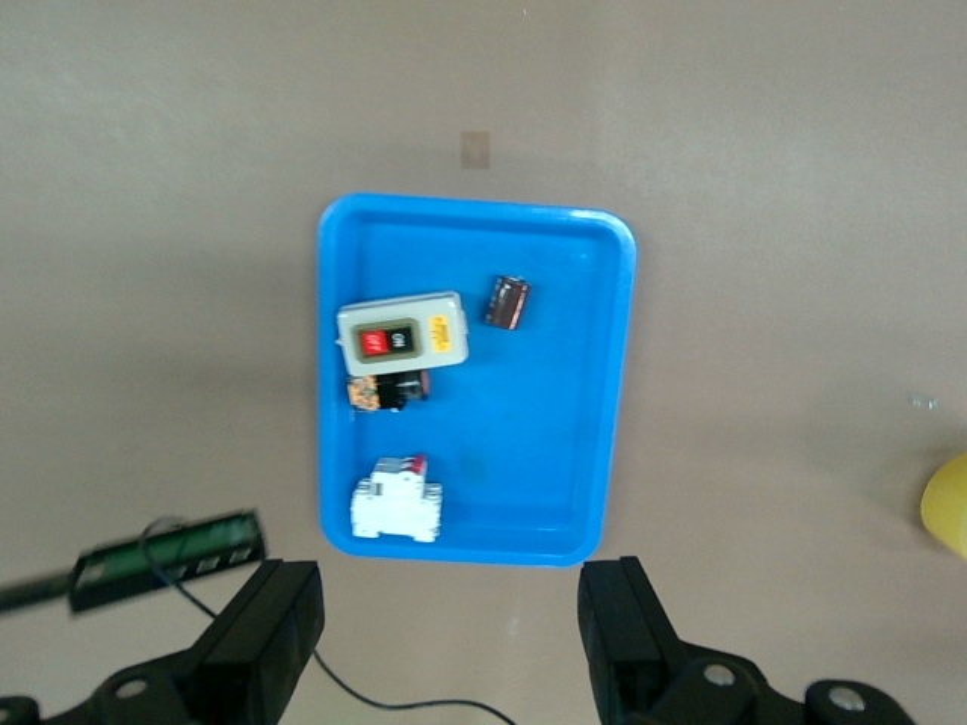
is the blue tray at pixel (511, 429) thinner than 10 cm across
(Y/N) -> N
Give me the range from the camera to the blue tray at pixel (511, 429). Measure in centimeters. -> 55.6 cm
